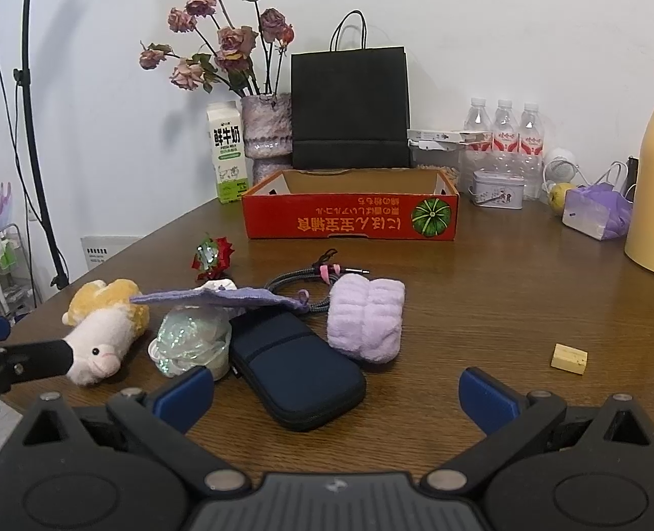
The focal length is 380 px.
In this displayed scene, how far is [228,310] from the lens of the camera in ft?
1.01

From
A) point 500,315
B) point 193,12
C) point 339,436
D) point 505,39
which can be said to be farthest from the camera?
point 505,39

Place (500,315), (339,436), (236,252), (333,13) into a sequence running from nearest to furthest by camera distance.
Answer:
(339,436), (500,315), (236,252), (333,13)

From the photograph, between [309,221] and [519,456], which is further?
[309,221]

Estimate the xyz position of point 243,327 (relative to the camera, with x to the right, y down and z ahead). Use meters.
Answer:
(-0.071, 0.052, 0.313)

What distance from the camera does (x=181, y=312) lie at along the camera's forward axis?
0.28m

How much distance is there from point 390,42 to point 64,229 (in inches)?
55.14

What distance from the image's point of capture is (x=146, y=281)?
18.94 inches

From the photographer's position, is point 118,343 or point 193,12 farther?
point 193,12

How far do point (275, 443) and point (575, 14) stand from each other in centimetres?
100.6

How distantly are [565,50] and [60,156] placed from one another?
1.67m

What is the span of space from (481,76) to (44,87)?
152.0 cm

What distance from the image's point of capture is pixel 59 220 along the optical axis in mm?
1283

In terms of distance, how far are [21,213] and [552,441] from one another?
197.4cm

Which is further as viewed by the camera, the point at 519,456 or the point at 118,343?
the point at 118,343

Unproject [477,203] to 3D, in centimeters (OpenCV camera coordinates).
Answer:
(30.7, -12.9, 72.7)

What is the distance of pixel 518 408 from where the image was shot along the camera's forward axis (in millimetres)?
88

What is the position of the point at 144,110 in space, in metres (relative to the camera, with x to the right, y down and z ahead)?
(-0.564, -0.482, 0.999)

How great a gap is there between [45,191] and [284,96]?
1186mm

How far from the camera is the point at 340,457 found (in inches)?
8.57

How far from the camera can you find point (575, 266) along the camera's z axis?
1.463 feet

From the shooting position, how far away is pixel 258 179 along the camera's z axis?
875mm

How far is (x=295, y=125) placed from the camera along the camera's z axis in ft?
2.62
